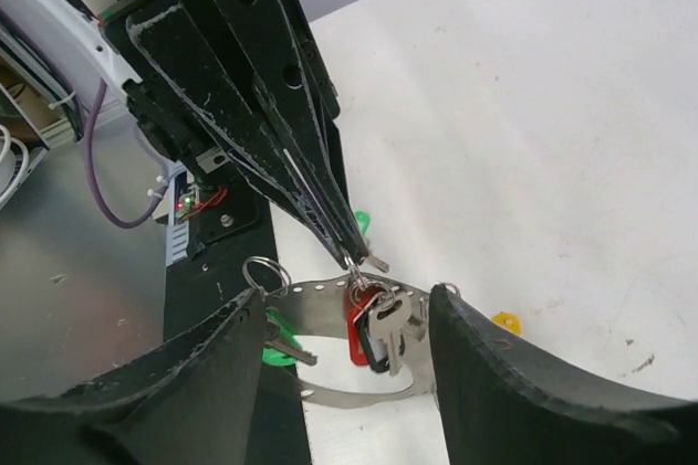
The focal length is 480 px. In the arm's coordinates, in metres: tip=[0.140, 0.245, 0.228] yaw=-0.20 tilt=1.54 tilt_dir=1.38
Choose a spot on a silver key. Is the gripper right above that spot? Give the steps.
Silver key: at (386, 319)
Spot straight below the gripper: (458, 457)
Offset right in the image ≈ -0.006 m
Offset up in the image ≈ 0.027 m
Image right, in the arm's axes = (cos(yaw), sin(yaw)) = (cos(-0.20), sin(-0.20)) = (0.980, -0.199)
Image up, in the arm's axes = (-sin(yaw), cos(yaw)) = (0.199, 0.980)
Move = offset right · image right + offset up · image up = -0.006 · (0.980, -0.199) + 0.027 · (0.199, 0.980) = (-0.001, 0.028) m
Goal = tip + move = (0.140, 0.245) + (-0.001, 0.028) = (0.139, 0.273) m
Length of the move = √((-0.001)² + 0.028²) = 0.028 m
Lined up (within 0.02 m)? 0.028 ≥ 0.02, so no
